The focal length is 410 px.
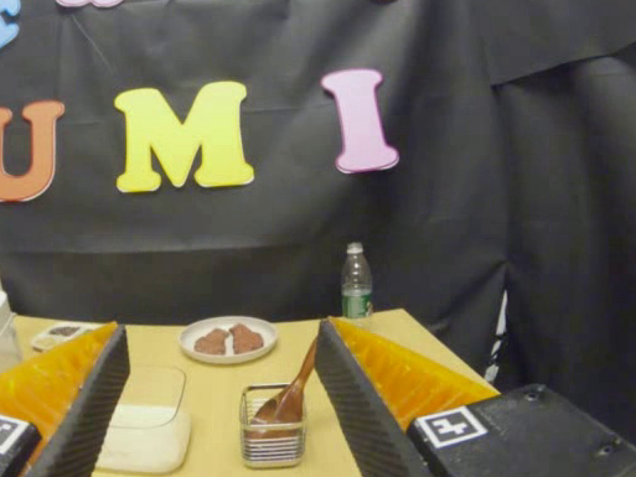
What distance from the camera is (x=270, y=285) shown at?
0.996m

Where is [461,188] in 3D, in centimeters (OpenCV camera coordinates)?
(39.6, -13.4, 102.8)

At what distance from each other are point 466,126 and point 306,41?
507 mm

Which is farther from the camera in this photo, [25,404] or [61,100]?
[61,100]

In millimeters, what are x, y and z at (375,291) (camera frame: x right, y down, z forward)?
(157, 164, 1060)

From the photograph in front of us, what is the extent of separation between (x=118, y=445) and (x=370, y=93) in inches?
38.75

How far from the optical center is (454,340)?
1132 millimetres

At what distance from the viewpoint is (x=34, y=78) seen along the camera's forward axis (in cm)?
77.9

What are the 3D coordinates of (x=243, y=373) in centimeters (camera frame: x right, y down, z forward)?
(-11.7, 27.8, 67.0)

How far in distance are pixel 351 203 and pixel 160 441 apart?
0.752 meters

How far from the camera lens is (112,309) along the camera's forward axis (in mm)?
941

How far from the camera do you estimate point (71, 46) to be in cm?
79.5

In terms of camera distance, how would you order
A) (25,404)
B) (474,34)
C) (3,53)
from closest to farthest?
(25,404) < (3,53) < (474,34)

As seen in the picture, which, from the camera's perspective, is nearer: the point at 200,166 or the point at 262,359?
the point at 262,359

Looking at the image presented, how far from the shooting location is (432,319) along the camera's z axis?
3.621 ft

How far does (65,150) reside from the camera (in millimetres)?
850

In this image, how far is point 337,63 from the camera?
955 mm

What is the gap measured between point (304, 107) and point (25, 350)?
0.920m

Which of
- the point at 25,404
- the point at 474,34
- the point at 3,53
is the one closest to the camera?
the point at 25,404

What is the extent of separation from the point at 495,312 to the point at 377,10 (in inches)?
40.90

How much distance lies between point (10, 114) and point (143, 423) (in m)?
0.926

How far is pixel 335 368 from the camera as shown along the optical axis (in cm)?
14.0

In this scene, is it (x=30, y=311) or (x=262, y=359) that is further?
(x=30, y=311)
